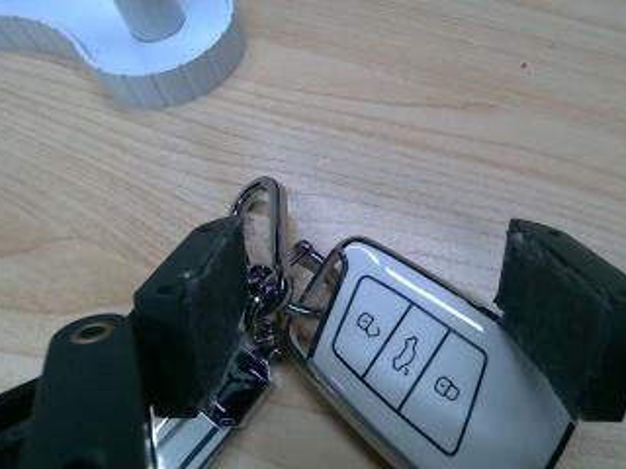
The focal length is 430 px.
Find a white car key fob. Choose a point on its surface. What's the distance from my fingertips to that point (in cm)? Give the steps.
Where the fingertips would meet: pixel (373, 259), depth ≈ 11.2 cm
White car key fob: pixel (421, 374), depth ≈ 9.3 cm
Ahead = object depth - fingertip depth = 9.3 - 11.2 = -1.9 cm
Right of the fingertips ≈ 0.9 cm
Down from the fingertips ≈ 2.4 cm
Distance = √(ahead² + right² + down²) = √((-1.9)² + 0.9² + 2.4²) = 3.2 cm
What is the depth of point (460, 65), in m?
0.154
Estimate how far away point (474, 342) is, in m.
0.094
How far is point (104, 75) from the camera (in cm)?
14.4
